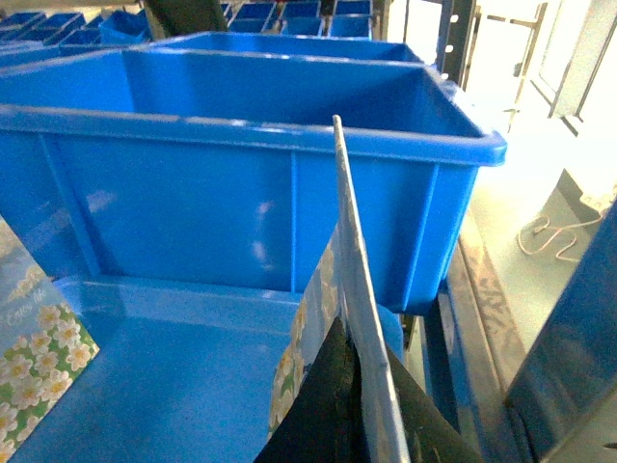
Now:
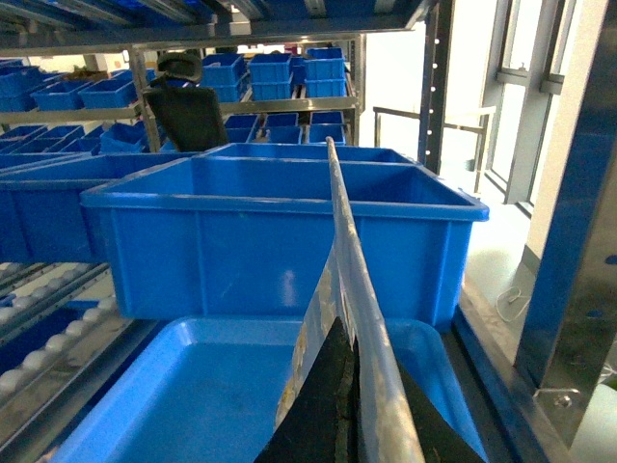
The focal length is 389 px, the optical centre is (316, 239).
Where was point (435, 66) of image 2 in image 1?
out of view
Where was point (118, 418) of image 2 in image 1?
out of view
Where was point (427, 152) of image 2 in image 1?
[449, 48]
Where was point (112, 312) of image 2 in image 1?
hidden
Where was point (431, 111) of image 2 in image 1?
out of view
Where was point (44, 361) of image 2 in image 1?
out of view
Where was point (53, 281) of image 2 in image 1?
out of view
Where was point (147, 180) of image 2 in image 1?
[22, 81]
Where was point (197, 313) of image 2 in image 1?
[80, 275]
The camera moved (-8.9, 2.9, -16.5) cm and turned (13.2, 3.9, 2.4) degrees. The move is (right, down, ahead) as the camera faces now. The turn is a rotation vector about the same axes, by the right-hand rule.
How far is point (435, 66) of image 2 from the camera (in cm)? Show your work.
Match in image 1: out of view, so can't triangulate
Depth by eye ≈ 83.3 cm
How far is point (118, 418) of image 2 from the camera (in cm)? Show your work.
Match in image 1: out of view, so can't triangulate
Depth by eye ≈ 34.7 cm
